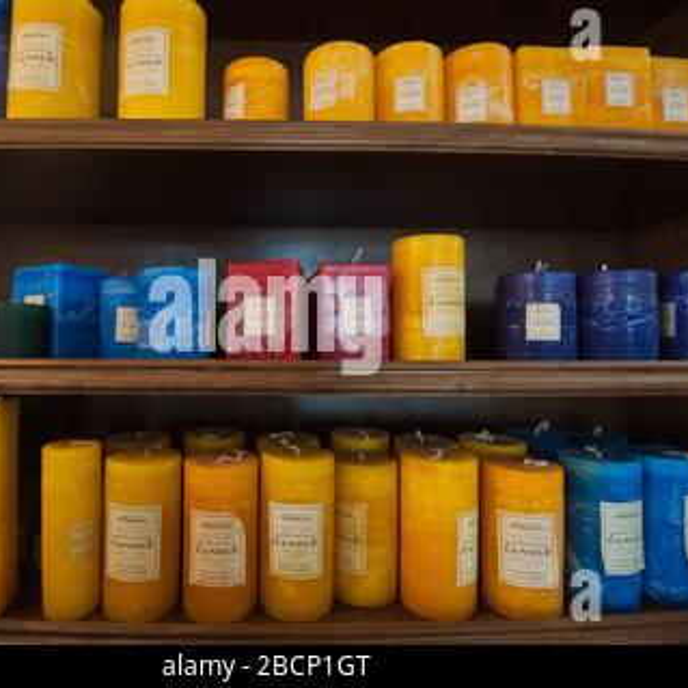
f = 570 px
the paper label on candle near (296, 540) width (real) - 5.1 cm
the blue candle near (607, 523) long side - 15.1 cm
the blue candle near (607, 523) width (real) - 6.9 cm
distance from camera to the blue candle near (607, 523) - 52.1 cm
